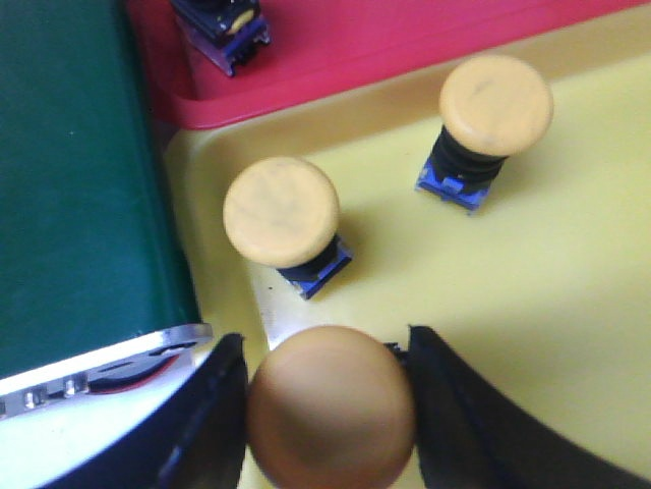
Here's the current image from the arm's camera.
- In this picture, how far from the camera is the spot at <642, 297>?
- That's 22.1 cm.
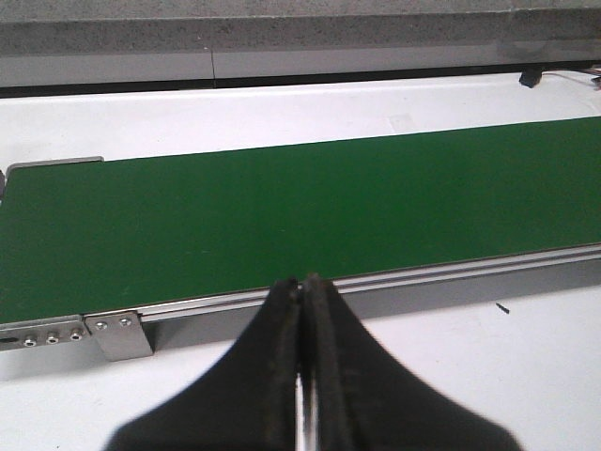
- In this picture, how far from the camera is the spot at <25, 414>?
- That's 32.7 cm.
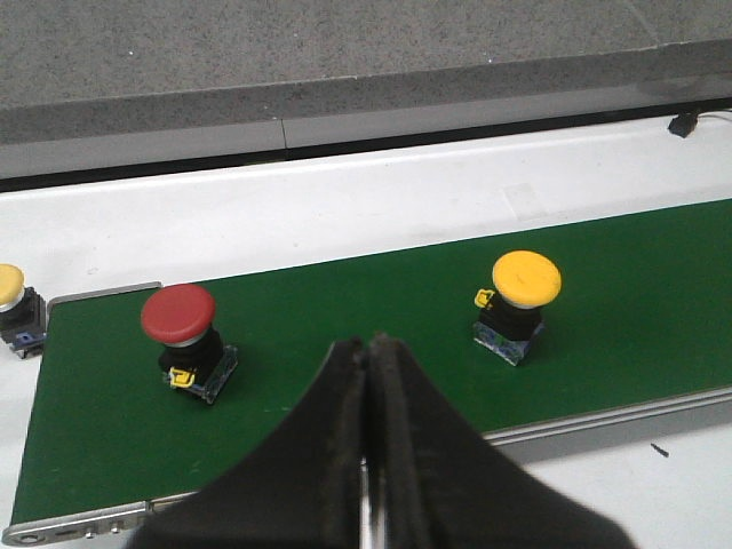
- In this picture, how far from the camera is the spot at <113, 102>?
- That's 50.1 cm.
